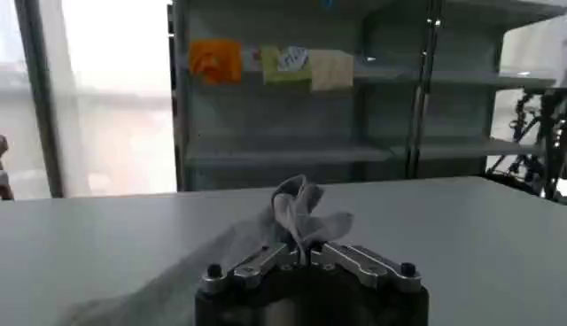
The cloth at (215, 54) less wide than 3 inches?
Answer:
No.
